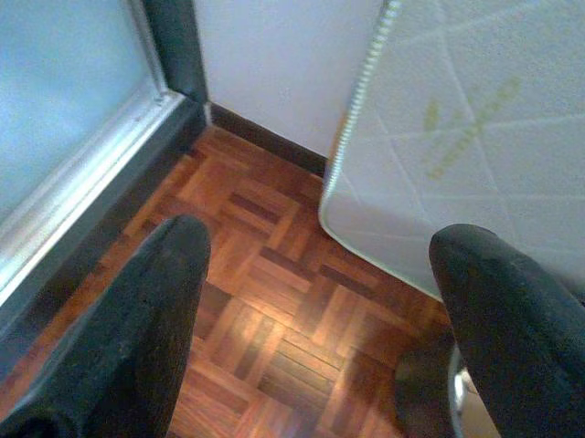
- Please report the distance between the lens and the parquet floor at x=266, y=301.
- Roughly 73.8 centimetres.
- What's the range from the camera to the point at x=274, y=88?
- About 68.1 centimetres from the camera.
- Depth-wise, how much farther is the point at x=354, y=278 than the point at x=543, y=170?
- 39.9 centimetres behind.
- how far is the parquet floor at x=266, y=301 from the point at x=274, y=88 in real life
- Roughly 41.0 centimetres.
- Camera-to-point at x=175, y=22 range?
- 61.2 centimetres from the camera.
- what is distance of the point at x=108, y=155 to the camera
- That's 71.1 centimetres.
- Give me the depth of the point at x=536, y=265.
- Roughly 7.4 centimetres.
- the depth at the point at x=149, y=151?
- Depth: 75.0 centimetres.
